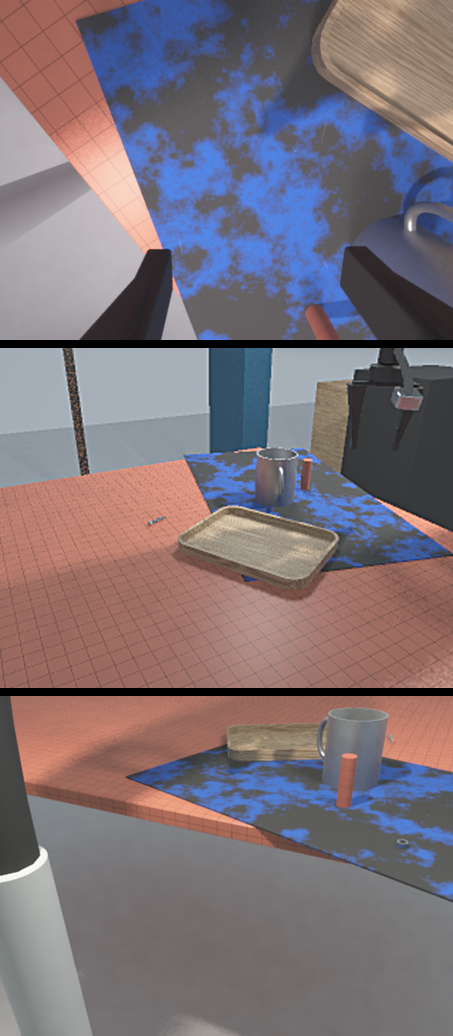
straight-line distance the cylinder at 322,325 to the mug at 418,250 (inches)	5
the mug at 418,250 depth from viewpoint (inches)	9
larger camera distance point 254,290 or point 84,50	point 254,290
